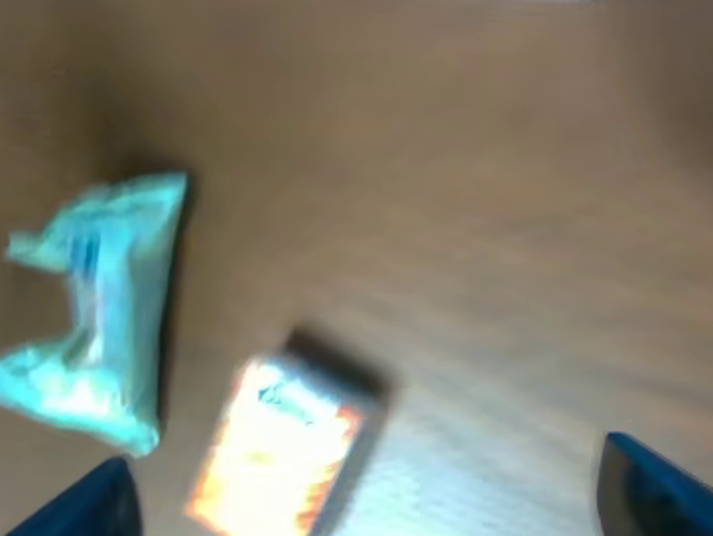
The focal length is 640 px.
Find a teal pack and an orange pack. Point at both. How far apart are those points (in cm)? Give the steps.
Teal pack: pixel (77, 379), depth ≈ 28.1 cm
Orange pack: pixel (292, 424), depth ≈ 24.9 cm
Offset across the image ≈ 9.8 cm
Depth offset = 28.1 - 24.9 = 3.2 cm
Total distance = √(offset across the image² + depth offset²) = √(9.8² + 3.2²) = 10.3 cm
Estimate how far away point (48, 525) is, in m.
0.071
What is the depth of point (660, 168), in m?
0.224
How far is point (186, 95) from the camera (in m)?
0.310
